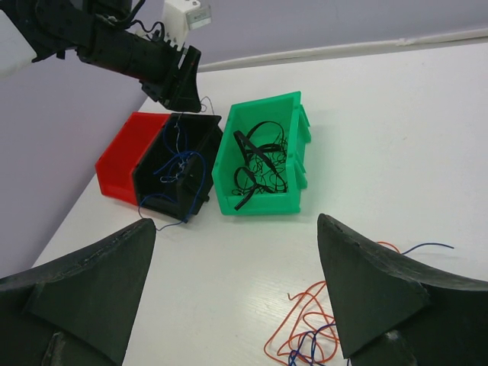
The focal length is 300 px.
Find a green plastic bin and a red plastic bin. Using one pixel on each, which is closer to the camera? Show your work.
Green plastic bin: at (284, 110), depth ≈ 47.5 cm
Red plastic bin: at (116, 165), depth ≈ 60.4 cm
Compare the depths: 47.5 < 60.4
Closer to the camera: green plastic bin
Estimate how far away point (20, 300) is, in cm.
6.1
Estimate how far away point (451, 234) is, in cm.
33.4
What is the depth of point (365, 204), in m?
0.40
